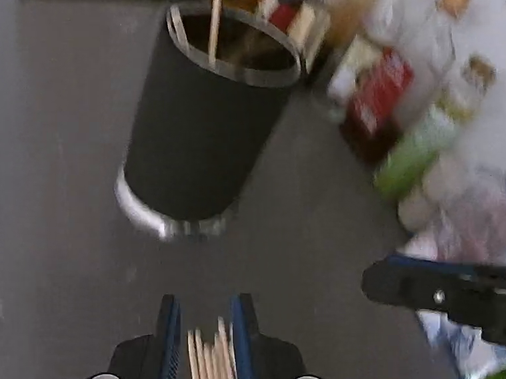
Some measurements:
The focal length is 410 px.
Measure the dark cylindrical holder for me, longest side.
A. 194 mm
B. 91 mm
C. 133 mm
A.
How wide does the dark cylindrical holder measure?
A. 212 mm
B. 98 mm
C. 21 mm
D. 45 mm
B.
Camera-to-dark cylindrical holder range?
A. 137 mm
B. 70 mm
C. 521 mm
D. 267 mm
D.
